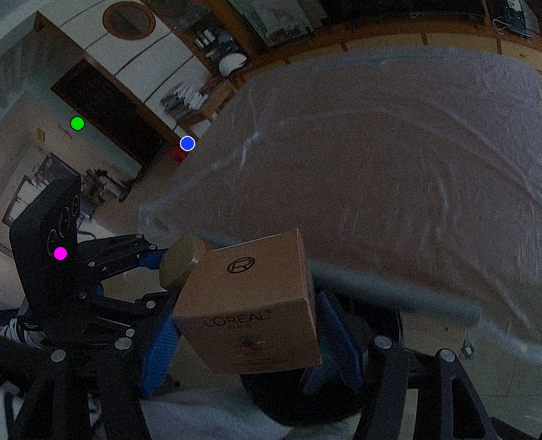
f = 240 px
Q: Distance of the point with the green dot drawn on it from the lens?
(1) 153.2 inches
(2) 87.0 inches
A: 2
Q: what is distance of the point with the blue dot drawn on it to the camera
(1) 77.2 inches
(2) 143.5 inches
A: 1
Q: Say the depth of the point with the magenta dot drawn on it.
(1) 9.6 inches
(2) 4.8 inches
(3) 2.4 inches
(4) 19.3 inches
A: 2
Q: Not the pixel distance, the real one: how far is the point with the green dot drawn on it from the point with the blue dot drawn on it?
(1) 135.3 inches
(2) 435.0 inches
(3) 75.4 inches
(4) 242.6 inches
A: 3
